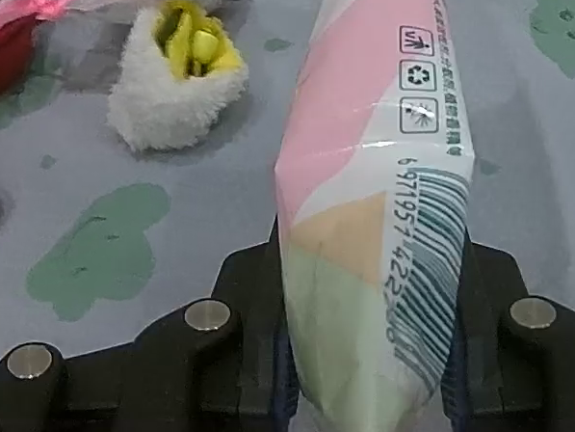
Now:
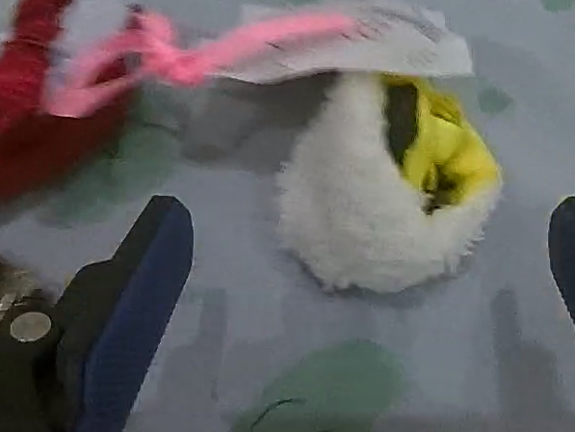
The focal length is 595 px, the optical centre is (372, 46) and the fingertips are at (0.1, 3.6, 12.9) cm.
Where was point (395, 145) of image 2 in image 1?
[161, 39]
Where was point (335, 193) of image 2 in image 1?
[126, 74]
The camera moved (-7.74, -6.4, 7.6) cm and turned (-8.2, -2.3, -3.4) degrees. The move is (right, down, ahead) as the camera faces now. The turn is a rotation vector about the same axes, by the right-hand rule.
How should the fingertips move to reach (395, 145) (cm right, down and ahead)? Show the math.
In image 1: (161, 39)
Lens distortion: small
Without the rotation = (161, 39) rotated by (8.2, 2.3, 3.4) degrees = (188, -58)
Shift in x = 188 − 395 = -207 px
Pixels from centre = 188 − 372 = -184 px
Depth = (focal length × move right − pixels from centre × move ahead) ÷ shift = (595 × (-7.74) − (-184) × 7.6) ÷ (-207) = (-4605.3 − (-1398.4)) ÷ (-207) = -3206.9 ÷ (-207) = 15.5 cm
Right of the camera = (x − centre x) × depth ÷ focal length = (395 − 372) × 15.5 ÷ 595 = 0.6 cm
Down from the camera = (y − centre y) × depth ÷ focal length = (145 − 46) × 15.5 ÷ 595 = 2.6 cm
From the fingertips = (right, down, depth) − fingertips = (0.6, 2.6, 15.5) − (0.1, 3.6, 12.9) = (0.5, -1.0, 2.6) cm
Between the fingers? no
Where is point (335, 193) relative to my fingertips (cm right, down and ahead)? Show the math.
In image 1: (126, 74)
Lens distortion: significant, but it mostly cancels in the depth
Without the rotation = (126, 74) rotated by (8.2, 2.3, 3.4) degrees = (154, -25)
Shift in y = -25 − 193 = -218 px
Pixels from centre = -25 − 46 = -71 px
Depth = (focal length × move down − pixels from centre × move ahead) ÷ shift = (595 × (-6.4) − (-71) × 7.6) ÷ (-218) = (-3808 − (-539.6)) ÷ (-218) = -3268.4 ÷ (-218) = 15.0 cm
Right of the camera = (x − centre x) × depth ÷ focal length = (335 − 372) × 15.0 ÷ 595 = -0.9 cm
Down from the camera = (y − centre y) × depth ÷ focal length = (193 − 46) × 15.0 ÷ 595 = 3.7 cm
From the fingertips = (right, down, depth) − fingertips = (-0.9, 3.7, 15.0) − (0.1, 3.6, 12.9) = (-1.0, 0.1, 2.1) cm
Between the fingers? no
